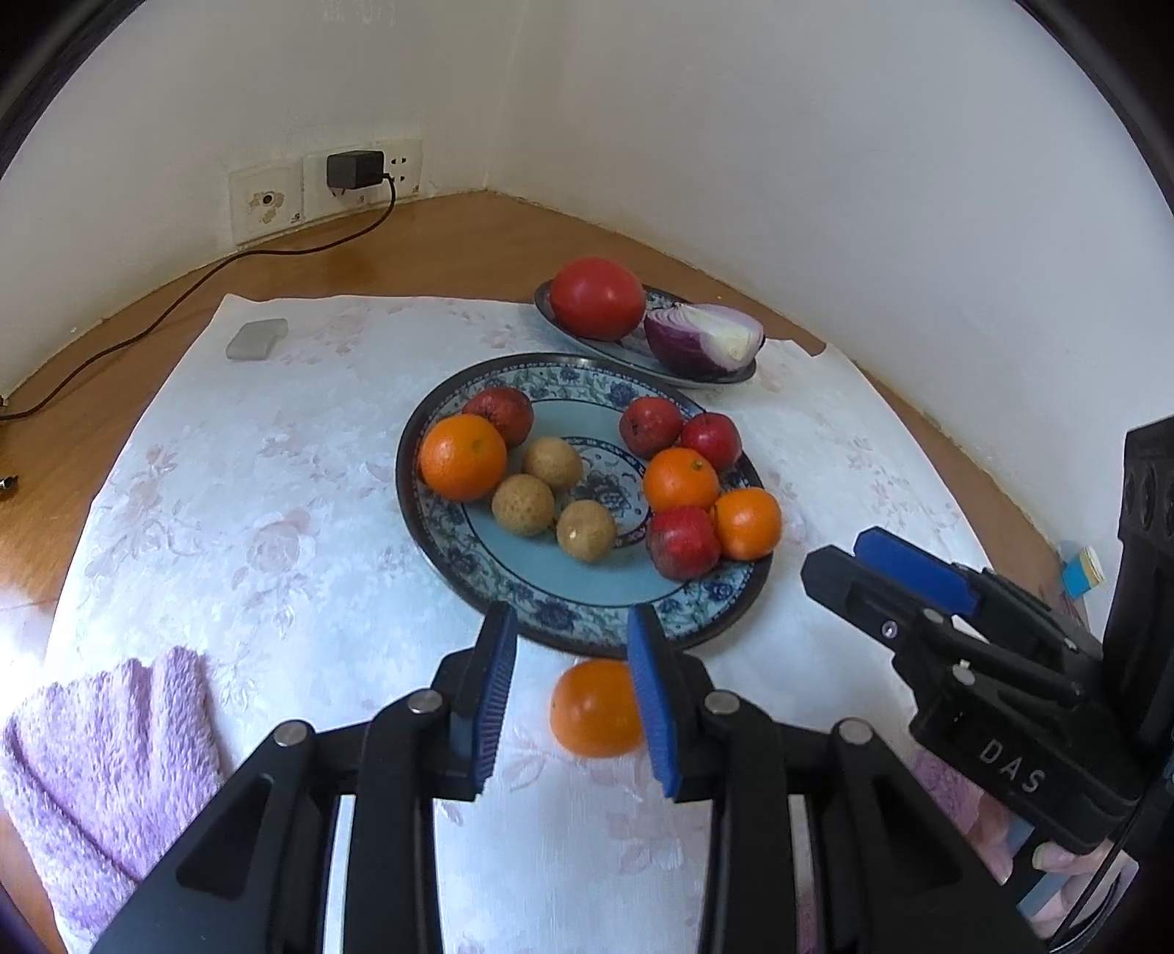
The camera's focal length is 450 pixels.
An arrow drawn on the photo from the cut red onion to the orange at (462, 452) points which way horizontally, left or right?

left

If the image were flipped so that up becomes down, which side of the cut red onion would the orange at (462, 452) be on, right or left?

left

